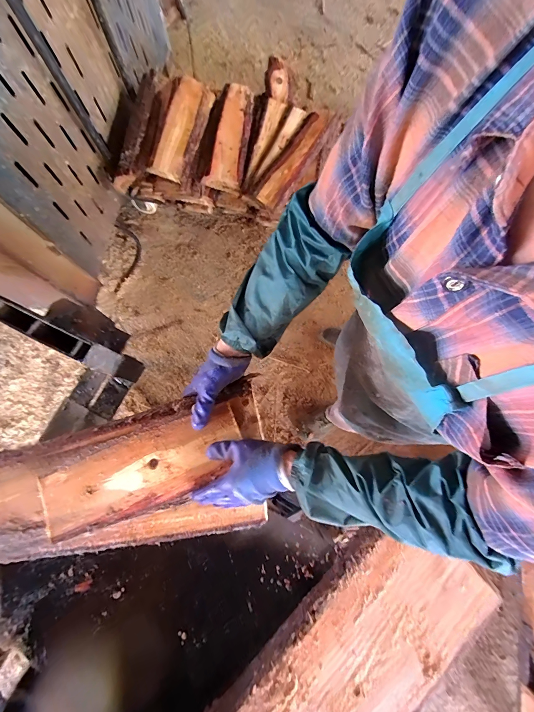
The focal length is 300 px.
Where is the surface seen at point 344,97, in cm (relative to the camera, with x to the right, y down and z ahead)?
(44.3, -147.7, 172.9)

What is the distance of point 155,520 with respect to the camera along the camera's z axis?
491 millimetres

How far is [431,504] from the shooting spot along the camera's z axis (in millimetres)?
308

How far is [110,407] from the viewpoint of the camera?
0.605 metres

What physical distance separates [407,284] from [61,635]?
2.471 ft

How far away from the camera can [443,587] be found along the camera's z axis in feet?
1.499

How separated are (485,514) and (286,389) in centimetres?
108.8

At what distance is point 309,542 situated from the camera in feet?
1.768

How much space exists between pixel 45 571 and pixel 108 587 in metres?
0.118

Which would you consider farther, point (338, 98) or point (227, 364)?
point (338, 98)

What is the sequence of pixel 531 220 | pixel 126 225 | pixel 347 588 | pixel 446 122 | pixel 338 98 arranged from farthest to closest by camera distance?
pixel 338 98 > pixel 126 225 > pixel 347 588 > pixel 446 122 > pixel 531 220

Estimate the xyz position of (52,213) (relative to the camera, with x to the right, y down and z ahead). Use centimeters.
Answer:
(-73.3, -48.9, 103.4)

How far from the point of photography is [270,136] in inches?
48.86

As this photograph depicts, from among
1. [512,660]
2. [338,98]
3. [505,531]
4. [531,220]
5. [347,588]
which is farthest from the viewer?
[338,98]

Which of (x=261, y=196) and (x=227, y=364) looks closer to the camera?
(x=227, y=364)

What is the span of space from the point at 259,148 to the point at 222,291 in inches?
23.81

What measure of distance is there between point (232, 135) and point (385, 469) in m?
1.361

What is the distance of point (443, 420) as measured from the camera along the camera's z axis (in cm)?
25.2

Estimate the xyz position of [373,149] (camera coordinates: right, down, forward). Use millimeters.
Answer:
(85, -165, 241)

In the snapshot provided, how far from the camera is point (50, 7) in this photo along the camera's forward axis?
2.985 ft

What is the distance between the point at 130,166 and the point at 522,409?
4.648 ft

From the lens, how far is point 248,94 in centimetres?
126.1

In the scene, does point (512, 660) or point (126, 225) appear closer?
point (512, 660)
